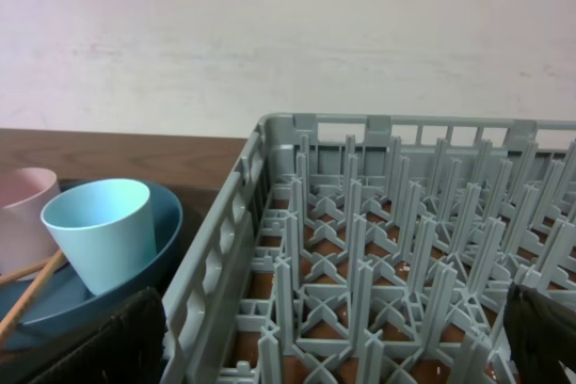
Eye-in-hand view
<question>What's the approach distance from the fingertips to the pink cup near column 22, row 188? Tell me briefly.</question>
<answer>Approximately 20.8 cm.</answer>
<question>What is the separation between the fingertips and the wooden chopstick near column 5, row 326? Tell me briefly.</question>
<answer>23.4 cm.</answer>
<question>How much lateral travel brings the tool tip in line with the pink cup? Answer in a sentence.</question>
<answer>That's 27.5 cm left.</answer>
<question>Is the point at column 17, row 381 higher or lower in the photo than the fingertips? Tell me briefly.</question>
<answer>The point at column 17, row 381 is lower in the photo.</answer>
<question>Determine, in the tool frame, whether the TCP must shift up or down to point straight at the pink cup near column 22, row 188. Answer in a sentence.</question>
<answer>You'd move down.</answer>
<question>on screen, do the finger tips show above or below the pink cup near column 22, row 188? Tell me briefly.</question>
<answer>The finger tips appear below the pink cup near column 22, row 188 in the picture.</answer>
